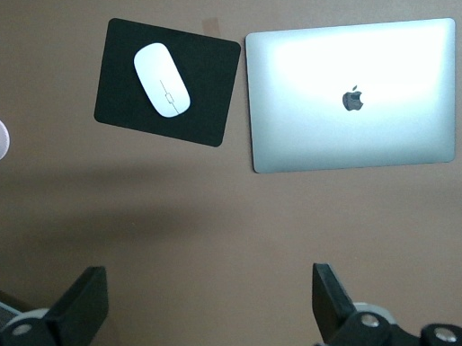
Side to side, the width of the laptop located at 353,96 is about 0.21 m.
